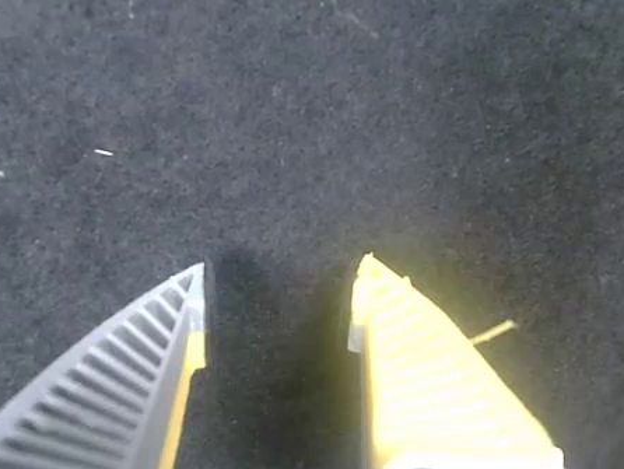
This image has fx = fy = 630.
**Question:** How far is point (14,426) from me, looking through this camera?
**Answer:** around 8.5 centimeters

**Question:** How far is point (147,427) from me, looking through this camera?
**Answer:** around 8.8 centimeters

**Question:** How far is point (358,249) from me, looking through this camera?
**Answer:** around 13.1 centimeters

**Question:** How far is point (114,195) from me, looking through this camera?
**Answer:** around 11.9 centimeters

